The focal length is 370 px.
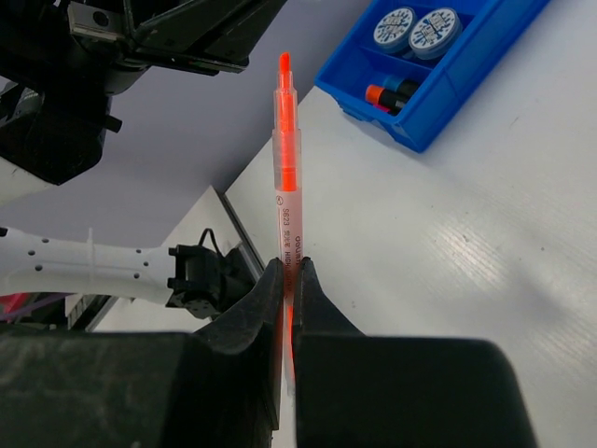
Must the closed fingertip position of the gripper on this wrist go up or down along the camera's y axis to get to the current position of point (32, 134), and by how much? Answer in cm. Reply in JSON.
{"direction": "up", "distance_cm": 7.6}

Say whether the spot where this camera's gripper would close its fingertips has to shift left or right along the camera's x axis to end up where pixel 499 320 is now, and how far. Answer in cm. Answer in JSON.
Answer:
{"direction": "right", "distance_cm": 20.0}

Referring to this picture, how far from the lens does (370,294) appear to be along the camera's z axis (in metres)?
0.465

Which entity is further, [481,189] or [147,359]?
[481,189]

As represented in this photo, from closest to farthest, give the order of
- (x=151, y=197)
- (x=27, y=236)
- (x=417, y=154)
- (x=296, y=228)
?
1. (x=296, y=228)
2. (x=27, y=236)
3. (x=417, y=154)
4. (x=151, y=197)

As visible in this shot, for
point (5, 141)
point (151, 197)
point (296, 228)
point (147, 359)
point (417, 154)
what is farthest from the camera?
point (151, 197)

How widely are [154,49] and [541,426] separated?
402mm

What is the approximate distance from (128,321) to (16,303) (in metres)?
0.701

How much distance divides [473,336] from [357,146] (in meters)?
0.322

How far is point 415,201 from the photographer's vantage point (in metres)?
0.475

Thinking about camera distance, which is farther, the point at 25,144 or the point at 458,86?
the point at 458,86

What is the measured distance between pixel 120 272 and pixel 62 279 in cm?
5.9

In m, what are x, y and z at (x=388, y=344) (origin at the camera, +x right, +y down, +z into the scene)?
(0.007, 0.011, 0.033)

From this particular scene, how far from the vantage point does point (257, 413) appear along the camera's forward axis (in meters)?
0.064

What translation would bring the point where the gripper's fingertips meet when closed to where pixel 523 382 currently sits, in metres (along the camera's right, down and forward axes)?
(0.206, 0.129, 0.185)

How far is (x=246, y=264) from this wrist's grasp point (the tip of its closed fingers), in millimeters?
483

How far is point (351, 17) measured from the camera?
706mm

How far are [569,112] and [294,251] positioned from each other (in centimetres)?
41.3

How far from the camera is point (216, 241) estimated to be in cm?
70.1

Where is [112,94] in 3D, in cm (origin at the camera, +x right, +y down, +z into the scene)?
(-13.6, -8.9, 25.5)

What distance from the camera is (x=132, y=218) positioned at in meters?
0.751

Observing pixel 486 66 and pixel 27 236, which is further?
pixel 486 66

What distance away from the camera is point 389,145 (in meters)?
0.536

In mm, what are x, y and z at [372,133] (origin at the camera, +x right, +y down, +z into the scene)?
(102, -136, 565)

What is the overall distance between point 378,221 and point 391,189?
0.049m

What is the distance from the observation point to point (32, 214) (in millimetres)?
657

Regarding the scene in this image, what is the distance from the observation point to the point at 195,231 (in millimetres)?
758
